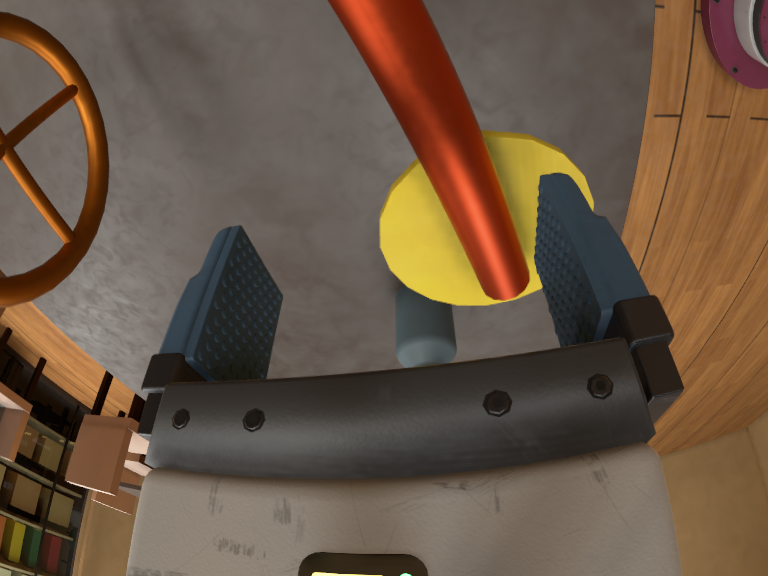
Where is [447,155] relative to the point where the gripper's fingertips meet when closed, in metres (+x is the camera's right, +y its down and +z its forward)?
(0.017, -0.026, -0.011)

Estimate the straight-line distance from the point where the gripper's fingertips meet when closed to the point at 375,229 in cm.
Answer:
31.7

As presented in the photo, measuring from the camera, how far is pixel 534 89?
31.2 cm

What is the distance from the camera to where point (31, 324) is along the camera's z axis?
6.423ft

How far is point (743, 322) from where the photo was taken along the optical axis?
1.87 metres

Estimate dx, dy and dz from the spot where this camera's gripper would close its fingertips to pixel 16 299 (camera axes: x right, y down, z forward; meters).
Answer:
(-0.240, 0.023, 0.048)

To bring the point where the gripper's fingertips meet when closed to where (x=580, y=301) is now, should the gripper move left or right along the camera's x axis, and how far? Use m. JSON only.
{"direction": "right", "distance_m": 0.044}

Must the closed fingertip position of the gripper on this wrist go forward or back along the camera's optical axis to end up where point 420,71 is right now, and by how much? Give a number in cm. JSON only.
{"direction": "back", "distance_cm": 3.2}

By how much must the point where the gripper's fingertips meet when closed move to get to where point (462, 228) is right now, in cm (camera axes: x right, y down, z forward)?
(2.6, -0.7, 1.4)

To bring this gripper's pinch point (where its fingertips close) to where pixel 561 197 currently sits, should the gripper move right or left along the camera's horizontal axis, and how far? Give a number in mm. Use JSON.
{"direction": "right", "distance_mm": 45}

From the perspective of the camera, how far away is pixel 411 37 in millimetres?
92

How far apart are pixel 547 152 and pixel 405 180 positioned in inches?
2.26

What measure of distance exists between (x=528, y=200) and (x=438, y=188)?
0.05m

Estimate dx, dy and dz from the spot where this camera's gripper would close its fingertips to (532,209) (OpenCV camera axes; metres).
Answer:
(0.060, -0.018, 0.030)

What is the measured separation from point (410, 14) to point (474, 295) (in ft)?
0.47

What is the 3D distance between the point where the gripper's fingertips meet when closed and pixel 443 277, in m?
0.07

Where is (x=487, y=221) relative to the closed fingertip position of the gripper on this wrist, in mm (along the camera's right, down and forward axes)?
(34, -9, 9)

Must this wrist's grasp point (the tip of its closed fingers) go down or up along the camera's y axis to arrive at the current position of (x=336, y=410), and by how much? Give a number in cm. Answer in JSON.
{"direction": "down", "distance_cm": 3.7}

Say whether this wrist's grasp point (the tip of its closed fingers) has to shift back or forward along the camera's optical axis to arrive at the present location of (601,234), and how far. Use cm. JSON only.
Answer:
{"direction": "back", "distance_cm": 4.3}

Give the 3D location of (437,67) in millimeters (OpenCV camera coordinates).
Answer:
(15, -62, 99)
